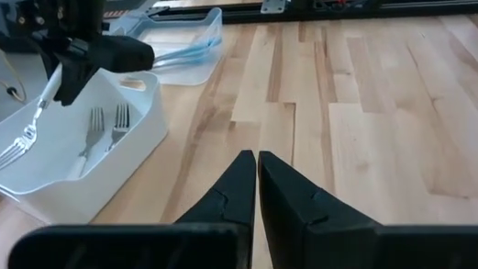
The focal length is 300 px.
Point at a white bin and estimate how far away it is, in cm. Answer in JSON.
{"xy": [60, 200], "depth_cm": 27.2}
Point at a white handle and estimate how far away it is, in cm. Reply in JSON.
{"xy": [48, 94], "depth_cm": 33.1}
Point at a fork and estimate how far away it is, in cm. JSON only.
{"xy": [21, 145], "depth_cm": 35.0}
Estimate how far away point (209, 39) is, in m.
0.536
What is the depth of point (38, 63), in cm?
256.6
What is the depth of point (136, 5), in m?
3.368
